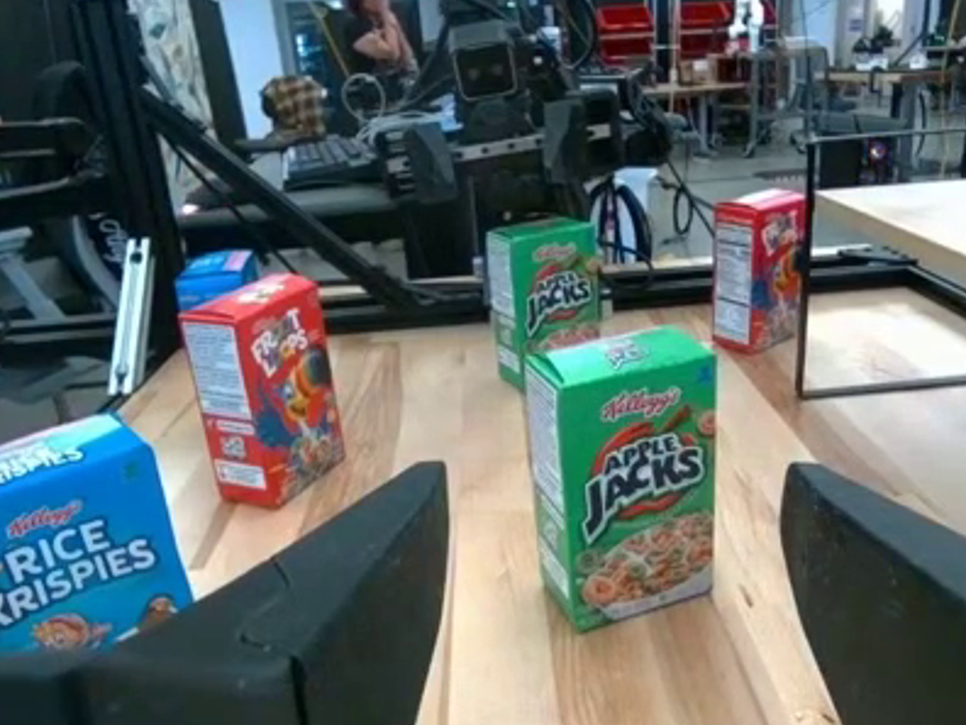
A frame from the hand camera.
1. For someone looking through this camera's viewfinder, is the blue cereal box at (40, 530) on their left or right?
left
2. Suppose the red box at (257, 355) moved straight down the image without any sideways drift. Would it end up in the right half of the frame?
no
